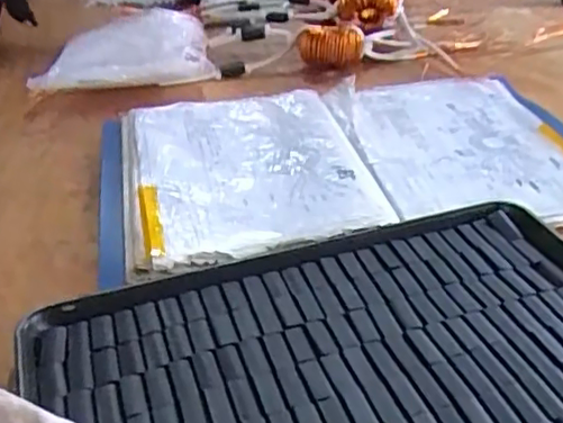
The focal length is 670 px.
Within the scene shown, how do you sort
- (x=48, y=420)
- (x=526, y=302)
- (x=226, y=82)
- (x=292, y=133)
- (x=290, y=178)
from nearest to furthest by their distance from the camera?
(x=48, y=420) → (x=526, y=302) → (x=290, y=178) → (x=292, y=133) → (x=226, y=82)

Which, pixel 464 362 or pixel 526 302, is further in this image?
pixel 526 302

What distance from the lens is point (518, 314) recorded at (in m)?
0.45

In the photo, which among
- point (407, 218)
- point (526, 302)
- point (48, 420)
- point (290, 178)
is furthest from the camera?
point (290, 178)

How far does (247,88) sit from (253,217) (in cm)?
36.7

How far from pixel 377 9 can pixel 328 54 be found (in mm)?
100

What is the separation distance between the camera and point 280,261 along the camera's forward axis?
50.8cm

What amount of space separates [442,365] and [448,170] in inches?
10.68

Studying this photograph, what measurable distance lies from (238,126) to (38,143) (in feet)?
0.71

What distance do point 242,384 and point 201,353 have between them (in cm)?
3.8

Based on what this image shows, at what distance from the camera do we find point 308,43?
868 mm

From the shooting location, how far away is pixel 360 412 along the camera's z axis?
38.6cm

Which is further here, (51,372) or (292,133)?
(292,133)

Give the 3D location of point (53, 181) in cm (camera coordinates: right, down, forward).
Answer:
(-22.6, -3.0, 68.0)

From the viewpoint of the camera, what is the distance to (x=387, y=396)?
394mm

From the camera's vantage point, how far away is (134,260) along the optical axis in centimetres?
52.3

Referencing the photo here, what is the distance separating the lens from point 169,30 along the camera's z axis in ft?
2.85

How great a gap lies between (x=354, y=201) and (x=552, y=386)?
0.23 m

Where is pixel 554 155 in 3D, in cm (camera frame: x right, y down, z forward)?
(26.6, -5.4, 64.3)

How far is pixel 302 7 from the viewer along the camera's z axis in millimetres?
955

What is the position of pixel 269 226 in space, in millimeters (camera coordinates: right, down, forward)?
(-10, 12, 550)

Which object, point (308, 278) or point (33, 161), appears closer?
point (308, 278)

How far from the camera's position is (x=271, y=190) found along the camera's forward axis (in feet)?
1.97
